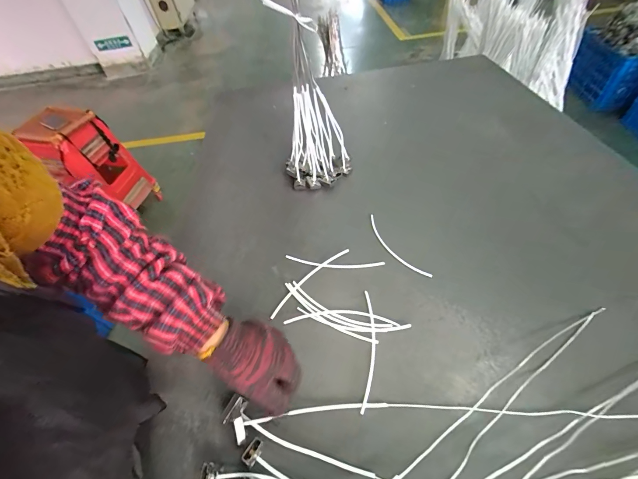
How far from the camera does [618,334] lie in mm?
452

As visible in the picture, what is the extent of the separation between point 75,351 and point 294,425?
0.910 ft

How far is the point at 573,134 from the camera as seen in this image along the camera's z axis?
2.575ft

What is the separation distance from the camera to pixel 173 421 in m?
0.419

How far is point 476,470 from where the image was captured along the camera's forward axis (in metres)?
0.352

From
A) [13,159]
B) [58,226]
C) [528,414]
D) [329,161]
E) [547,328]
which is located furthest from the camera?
[329,161]

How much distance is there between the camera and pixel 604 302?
48.3 centimetres

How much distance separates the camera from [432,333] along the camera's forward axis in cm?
46.4

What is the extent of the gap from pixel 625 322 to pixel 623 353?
0.060m

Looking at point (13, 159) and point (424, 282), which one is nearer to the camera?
point (13, 159)

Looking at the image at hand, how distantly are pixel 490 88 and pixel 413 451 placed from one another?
3.808 feet

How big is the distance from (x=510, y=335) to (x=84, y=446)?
0.514 m

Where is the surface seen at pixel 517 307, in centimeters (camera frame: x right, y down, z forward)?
(32.3, 11.0, 48.6)

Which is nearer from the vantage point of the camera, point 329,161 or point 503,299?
point 503,299

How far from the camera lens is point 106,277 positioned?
0.307 m

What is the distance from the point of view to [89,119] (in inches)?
59.87

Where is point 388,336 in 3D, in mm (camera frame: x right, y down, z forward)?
(108, 151, 464)

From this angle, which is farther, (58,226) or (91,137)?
(91,137)

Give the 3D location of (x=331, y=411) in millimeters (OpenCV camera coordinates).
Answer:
(16, 232, 402)

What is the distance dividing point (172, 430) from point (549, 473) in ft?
1.557

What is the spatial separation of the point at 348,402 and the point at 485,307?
268mm

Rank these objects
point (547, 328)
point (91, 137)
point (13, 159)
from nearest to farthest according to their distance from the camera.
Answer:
1. point (13, 159)
2. point (547, 328)
3. point (91, 137)

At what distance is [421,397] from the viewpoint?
0.408m
